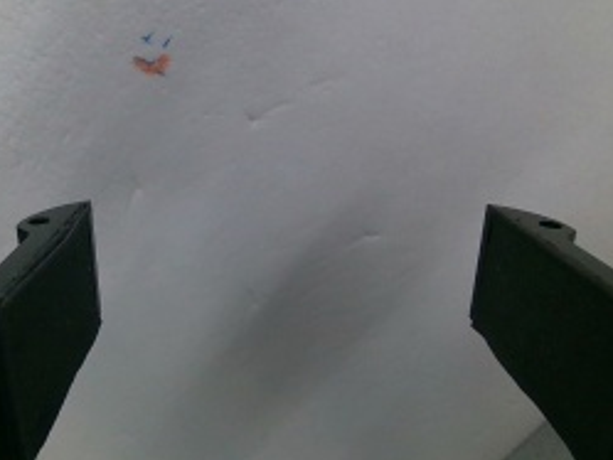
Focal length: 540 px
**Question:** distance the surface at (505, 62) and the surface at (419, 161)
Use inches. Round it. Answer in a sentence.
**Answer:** Measured in 3D, the distance from the surface at (505, 62) to the surface at (419, 161) is 1 in.

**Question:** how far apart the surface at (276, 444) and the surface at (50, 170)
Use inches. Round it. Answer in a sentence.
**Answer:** The segment joining the surface at (276, 444) and the surface at (50, 170) has a length of 4 in.

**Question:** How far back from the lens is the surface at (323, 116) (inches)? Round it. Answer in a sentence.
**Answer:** The picture puts the surface at (323, 116) at a depth of 5 in.

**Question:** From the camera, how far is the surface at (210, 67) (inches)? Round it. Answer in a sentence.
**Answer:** Seen from the camera, the surface at (210, 67) lies at a depth of 5 in.

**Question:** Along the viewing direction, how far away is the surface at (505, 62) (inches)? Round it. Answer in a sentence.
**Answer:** The camera is separated from the surface at (505, 62) by 5 in.

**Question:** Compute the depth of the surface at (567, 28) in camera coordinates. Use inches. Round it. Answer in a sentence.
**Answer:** The surface at (567, 28) lies at roughly 5 in from the camera.

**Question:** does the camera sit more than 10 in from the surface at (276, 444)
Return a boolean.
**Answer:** false

